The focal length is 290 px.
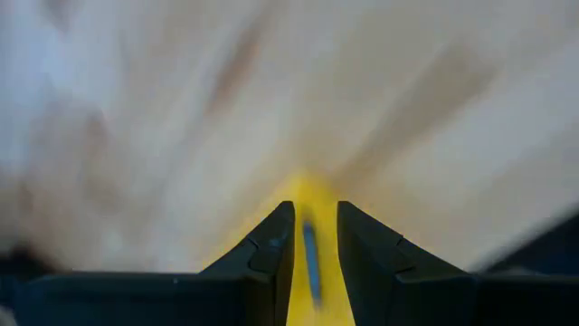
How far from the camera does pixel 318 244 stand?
221 millimetres

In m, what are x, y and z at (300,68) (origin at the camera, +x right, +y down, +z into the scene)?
(0.005, -0.055, 0.165)

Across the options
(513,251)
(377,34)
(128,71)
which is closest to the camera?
(377,34)

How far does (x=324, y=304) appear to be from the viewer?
242 mm

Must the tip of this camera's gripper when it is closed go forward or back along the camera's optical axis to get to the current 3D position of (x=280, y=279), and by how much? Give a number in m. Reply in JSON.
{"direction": "back", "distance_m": 0.049}

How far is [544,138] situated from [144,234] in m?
0.29

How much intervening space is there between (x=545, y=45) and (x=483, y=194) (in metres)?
0.09

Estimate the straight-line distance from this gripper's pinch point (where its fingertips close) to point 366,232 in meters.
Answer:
0.03

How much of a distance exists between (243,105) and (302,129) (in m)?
0.04

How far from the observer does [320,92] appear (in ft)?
0.56

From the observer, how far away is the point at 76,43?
0.18 metres

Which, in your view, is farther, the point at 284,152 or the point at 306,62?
the point at 284,152

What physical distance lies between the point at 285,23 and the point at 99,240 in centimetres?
24.2

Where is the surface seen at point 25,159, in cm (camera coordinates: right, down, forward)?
(-20.7, -0.4, 22.5)

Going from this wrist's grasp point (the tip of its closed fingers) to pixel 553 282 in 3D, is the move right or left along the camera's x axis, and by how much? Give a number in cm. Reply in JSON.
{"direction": "right", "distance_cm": 2.2}

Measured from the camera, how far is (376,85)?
16.4 centimetres

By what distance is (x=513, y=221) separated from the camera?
0.19 metres

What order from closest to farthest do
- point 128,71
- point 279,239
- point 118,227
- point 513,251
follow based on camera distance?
point 279,239 → point 128,71 → point 513,251 → point 118,227

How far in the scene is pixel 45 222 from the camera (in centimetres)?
25.6

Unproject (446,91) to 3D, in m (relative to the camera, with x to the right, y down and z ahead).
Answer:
(0.085, -0.040, 0.160)

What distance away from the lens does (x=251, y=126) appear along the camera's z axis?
7.33 inches

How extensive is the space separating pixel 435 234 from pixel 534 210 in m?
0.06

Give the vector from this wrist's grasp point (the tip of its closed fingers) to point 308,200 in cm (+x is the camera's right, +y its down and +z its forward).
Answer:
(0.2, 0.6, 9.6)

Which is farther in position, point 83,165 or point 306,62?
point 83,165

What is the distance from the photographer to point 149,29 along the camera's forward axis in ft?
0.55

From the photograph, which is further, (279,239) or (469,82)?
(469,82)

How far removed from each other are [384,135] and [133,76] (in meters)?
0.16
